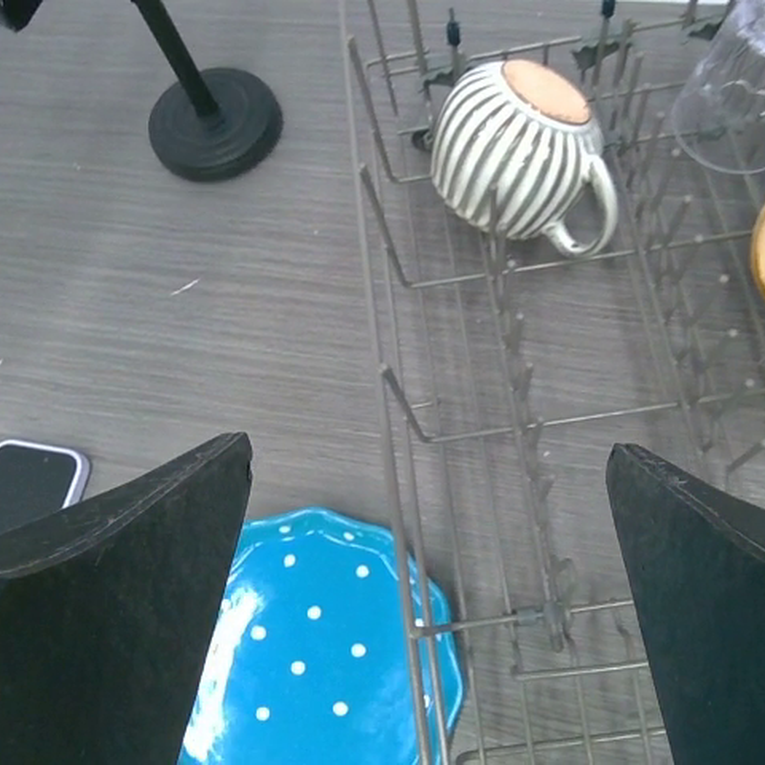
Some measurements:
Along the gripper's pointing direction, how far is the fingertip plane from the blue plate @ (x=305, y=678)?
21 mm.
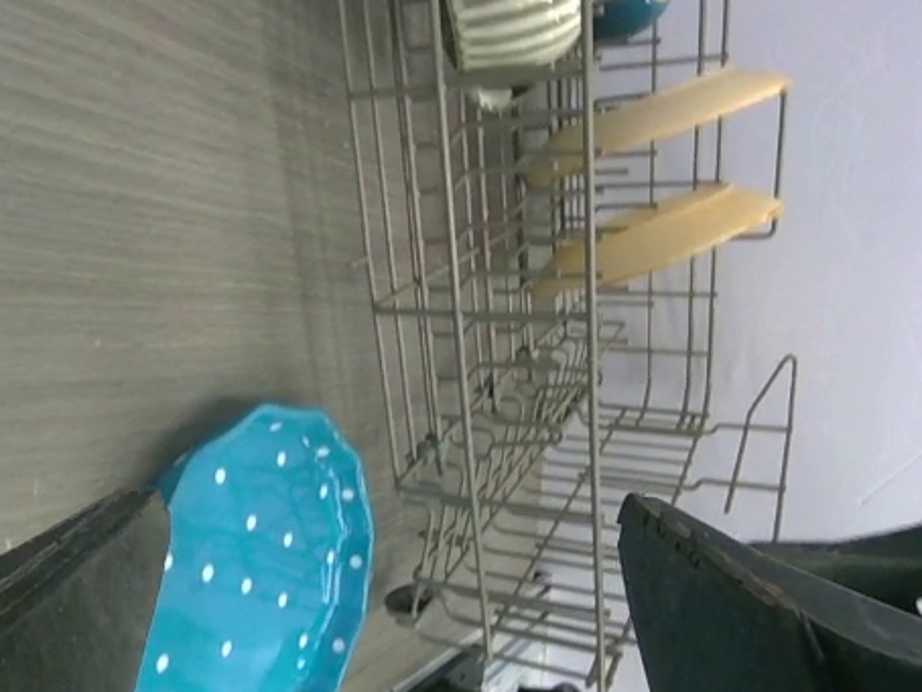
Along the gripper's pointing direction, how far is the fingertip plane from the blue plate @ (x=258, y=613)?
103 mm.
